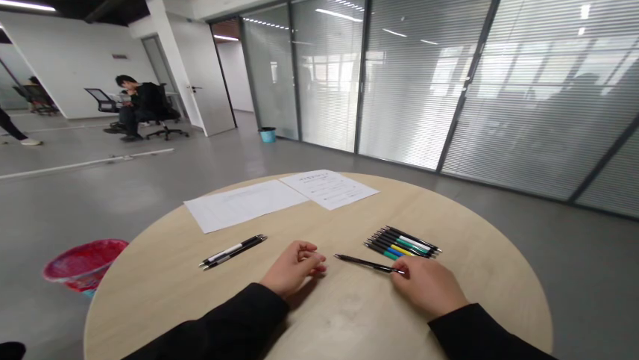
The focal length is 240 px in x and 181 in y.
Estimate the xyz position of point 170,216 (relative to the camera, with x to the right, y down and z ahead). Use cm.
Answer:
(-38.6, 12.9, 64.3)

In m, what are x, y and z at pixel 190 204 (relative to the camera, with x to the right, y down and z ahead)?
(-0.373, 0.094, 0.716)

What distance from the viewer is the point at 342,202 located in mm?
709

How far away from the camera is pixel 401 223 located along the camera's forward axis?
611mm

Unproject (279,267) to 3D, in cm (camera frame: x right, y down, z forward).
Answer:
(-6.3, 18.5, 37.8)

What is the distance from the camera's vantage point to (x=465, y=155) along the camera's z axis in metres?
3.001

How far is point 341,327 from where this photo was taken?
13.42 inches

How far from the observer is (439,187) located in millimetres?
2422

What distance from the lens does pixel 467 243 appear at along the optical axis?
52.2 cm

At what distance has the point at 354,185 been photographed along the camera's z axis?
2.675ft

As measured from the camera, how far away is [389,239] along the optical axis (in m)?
0.534

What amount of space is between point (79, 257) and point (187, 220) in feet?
3.482

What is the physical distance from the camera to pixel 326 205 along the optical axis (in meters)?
0.692
